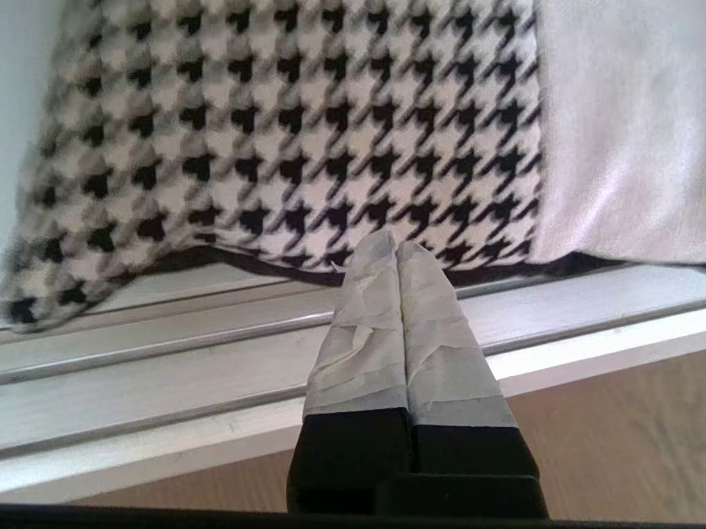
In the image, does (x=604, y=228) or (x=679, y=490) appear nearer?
(x=604, y=228)

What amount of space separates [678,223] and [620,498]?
0.820 ft

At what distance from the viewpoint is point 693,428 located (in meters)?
0.40

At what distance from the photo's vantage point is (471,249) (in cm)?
23.1

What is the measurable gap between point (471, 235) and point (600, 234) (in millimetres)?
72

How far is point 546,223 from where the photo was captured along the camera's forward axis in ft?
0.77

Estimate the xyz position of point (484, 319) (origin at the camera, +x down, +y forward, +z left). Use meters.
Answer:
(0.038, 0.328, -0.090)

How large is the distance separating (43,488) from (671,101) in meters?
0.39

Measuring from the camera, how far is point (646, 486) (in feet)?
1.26

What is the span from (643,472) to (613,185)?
28.0cm

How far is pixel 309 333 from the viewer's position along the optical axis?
11.88 inches

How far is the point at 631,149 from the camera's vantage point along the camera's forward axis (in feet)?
0.77

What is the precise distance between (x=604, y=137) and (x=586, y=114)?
0.048 feet

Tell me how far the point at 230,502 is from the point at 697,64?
355 millimetres

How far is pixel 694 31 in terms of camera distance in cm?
22.9

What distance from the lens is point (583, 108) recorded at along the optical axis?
0.743 ft

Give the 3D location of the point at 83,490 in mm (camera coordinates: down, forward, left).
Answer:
(130, 268, 155)

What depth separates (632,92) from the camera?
230 mm

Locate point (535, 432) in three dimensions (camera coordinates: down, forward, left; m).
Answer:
(0.132, 0.374, -0.143)
